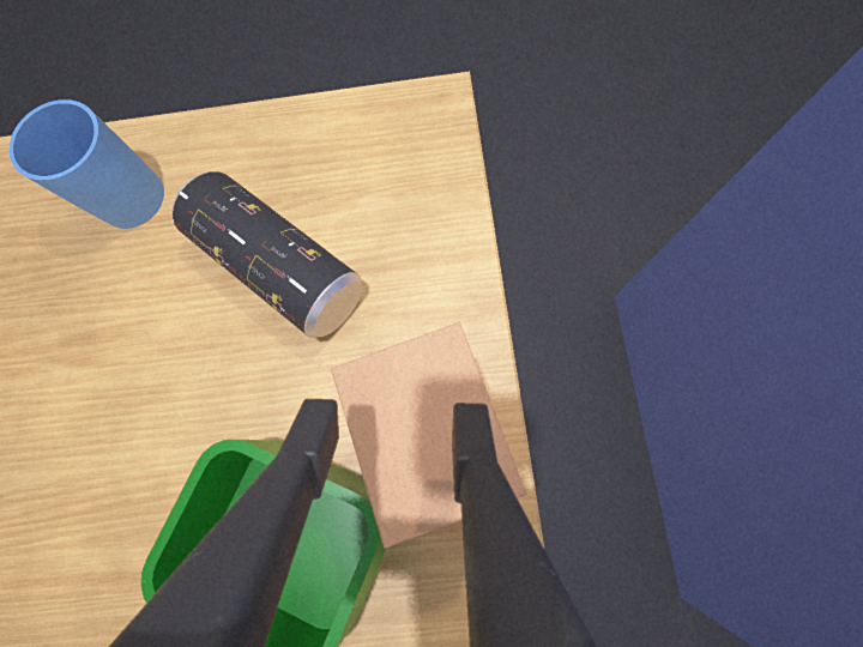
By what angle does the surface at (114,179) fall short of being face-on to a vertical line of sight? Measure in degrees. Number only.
88
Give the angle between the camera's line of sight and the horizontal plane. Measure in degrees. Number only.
75
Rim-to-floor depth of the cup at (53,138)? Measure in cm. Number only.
6.9
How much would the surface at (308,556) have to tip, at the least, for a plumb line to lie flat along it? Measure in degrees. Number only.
90
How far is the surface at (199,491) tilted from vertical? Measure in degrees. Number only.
1
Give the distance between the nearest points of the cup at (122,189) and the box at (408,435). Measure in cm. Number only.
23.3
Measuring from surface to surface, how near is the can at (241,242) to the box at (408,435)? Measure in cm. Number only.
5.7
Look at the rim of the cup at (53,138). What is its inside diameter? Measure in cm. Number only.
5.4
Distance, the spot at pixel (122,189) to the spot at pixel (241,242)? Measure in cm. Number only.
11.0
